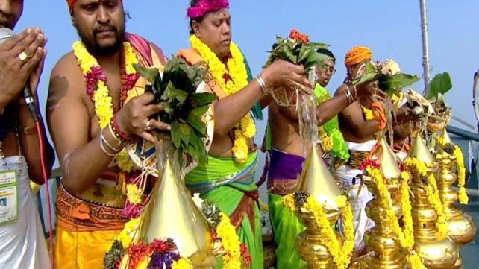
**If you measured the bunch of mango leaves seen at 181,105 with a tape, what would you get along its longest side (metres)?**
About 0.26 meters.

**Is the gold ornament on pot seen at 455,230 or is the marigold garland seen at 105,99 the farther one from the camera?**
The gold ornament on pot.

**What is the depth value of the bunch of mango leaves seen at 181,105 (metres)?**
About 1.37 meters.

